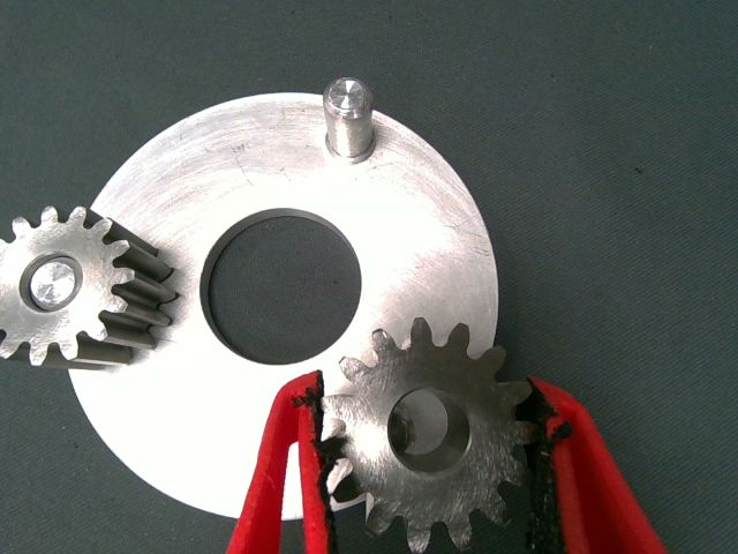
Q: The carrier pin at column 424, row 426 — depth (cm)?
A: That's 9.0 centimeters.
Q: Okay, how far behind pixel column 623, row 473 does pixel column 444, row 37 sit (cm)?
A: Roughly 3.5 centimeters.
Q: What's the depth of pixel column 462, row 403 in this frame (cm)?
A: Depth: 8.2 centimeters.
